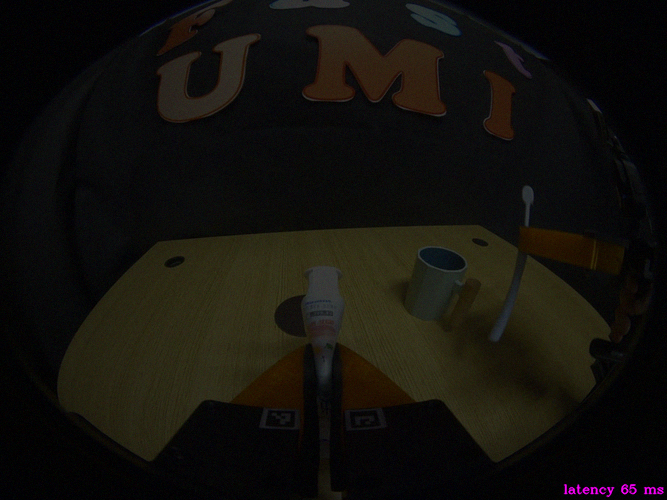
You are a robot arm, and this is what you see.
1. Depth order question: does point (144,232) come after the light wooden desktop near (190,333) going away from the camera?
yes
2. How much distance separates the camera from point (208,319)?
30.2 centimetres
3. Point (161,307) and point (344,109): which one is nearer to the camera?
point (161,307)
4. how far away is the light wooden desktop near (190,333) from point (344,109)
60.8 centimetres
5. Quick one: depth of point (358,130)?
47.4 centimetres
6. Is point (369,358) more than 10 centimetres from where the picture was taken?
yes
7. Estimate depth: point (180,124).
37.8 centimetres
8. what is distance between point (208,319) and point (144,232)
50.6 centimetres
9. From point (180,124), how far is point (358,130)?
46.2 centimetres
